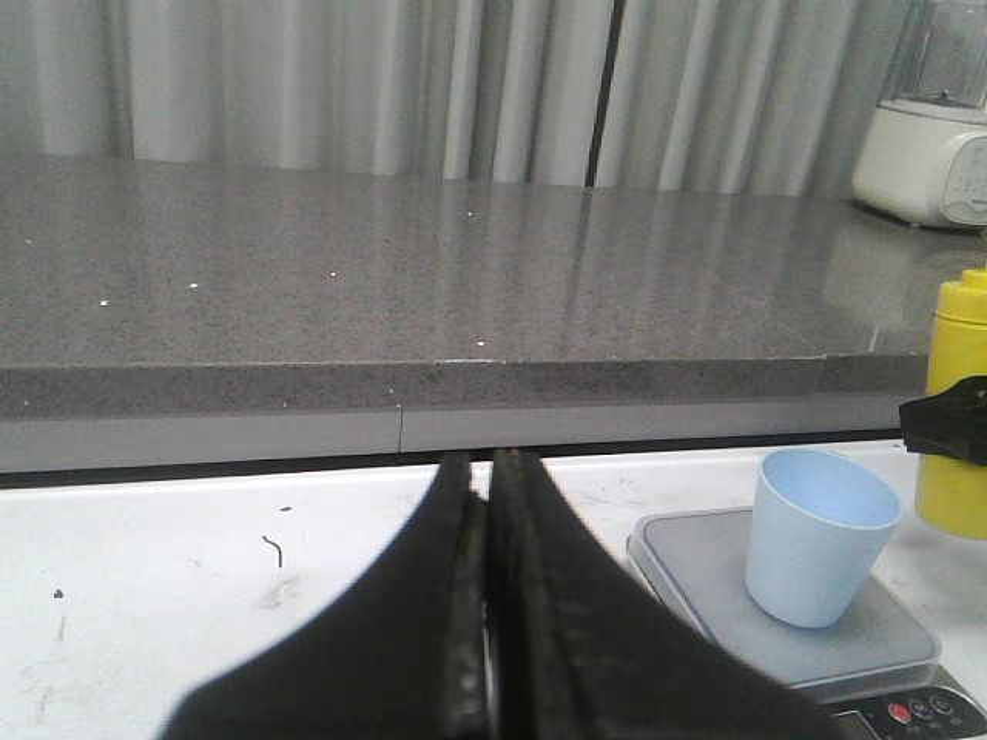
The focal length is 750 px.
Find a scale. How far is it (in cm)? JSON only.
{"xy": [869, 666], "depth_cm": 41.9}
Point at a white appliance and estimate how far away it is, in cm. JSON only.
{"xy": [919, 170], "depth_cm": 116.0}
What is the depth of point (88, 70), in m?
1.035
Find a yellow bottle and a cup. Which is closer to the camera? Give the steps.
Yellow bottle: pixel (950, 494), depth ≈ 49.5 cm
Cup: pixel (813, 577), depth ≈ 41.9 cm
Depths: 41.9 < 49.5
Closer to the camera: cup
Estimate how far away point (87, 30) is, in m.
1.014
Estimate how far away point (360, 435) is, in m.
0.600
